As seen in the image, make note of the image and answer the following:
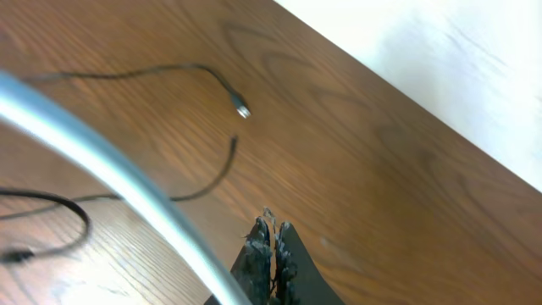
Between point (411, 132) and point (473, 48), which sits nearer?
point (473, 48)

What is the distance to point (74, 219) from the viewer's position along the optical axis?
1.305 ft

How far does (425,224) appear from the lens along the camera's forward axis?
457 mm

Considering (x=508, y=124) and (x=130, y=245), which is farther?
(x=508, y=124)

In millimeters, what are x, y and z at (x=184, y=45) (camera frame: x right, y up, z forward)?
(-147, 185, 478)

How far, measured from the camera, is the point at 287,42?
0.50 metres

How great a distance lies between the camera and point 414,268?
0.44 meters

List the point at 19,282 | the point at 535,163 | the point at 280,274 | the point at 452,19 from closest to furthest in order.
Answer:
the point at 280,274, the point at 452,19, the point at 19,282, the point at 535,163

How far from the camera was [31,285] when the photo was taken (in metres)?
0.38

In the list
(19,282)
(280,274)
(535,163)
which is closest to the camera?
(280,274)

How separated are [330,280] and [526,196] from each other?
0.39 meters

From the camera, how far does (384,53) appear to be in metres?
0.46

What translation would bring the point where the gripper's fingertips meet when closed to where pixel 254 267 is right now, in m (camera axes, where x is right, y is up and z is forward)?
(-0.003, 0.007, -0.030)

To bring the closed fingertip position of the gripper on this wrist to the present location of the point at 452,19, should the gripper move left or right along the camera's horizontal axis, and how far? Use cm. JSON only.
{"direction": "right", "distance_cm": 23.8}

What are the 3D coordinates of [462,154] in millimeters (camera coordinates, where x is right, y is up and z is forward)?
(352, -6, 493)

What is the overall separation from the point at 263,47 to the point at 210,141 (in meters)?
0.20

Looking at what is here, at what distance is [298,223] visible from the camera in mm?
433

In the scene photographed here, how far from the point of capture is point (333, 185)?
45.3 centimetres

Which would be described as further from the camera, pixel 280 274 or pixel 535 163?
pixel 535 163

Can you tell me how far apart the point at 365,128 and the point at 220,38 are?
0.30 m

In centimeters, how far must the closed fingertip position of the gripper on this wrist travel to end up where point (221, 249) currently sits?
34.3

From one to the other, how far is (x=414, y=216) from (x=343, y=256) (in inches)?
5.57

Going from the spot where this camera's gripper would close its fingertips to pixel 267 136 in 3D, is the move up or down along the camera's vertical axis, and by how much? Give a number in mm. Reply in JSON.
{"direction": "up", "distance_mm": 59}

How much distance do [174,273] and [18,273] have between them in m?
0.21

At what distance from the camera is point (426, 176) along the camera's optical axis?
18.72 inches

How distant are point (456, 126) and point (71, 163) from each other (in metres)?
0.65

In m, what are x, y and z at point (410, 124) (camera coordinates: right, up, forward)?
(0.256, 0.048, 0.494)
